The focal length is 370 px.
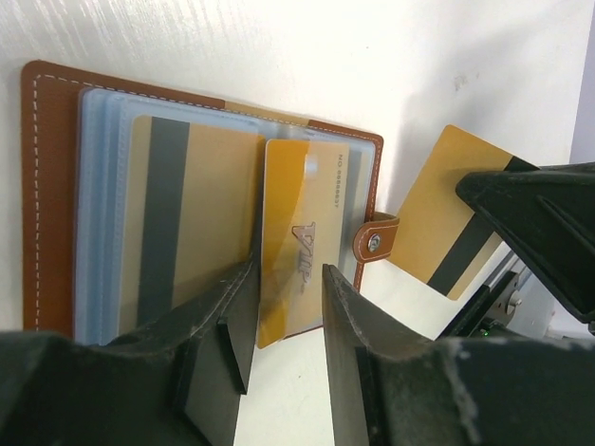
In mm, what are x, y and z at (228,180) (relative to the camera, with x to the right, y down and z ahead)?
(-25, -15, 132)

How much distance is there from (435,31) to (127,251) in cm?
19.7

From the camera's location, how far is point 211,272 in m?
0.137

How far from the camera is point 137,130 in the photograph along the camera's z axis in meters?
0.106

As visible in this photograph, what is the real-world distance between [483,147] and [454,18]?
0.297 ft

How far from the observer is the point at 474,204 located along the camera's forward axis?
183 mm

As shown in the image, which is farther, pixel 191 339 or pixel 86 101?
pixel 86 101

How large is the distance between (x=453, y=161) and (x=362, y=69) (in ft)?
0.215

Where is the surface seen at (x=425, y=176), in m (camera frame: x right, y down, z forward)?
(0.069, -0.025, 0.199)

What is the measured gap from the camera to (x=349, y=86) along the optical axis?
0.174 meters

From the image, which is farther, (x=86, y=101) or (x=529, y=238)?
(x=529, y=238)

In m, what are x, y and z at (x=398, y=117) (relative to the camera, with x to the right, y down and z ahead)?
(0.055, -0.058, 0.204)

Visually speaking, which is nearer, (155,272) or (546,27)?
(155,272)

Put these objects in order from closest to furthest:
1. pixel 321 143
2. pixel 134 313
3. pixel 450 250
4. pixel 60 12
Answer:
pixel 60 12, pixel 134 313, pixel 321 143, pixel 450 250

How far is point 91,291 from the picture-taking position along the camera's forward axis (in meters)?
0.112

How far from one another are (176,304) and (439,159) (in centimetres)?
14.6

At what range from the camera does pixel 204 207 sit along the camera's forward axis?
0.420 feet

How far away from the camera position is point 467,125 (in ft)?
0.852

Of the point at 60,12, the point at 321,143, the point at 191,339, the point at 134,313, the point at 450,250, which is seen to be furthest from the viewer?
the point at 450,250

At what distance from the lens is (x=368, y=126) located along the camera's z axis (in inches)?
7.46

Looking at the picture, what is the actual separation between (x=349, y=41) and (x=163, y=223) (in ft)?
0.379

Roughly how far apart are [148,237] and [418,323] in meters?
0.232

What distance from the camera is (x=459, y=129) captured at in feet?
0.605
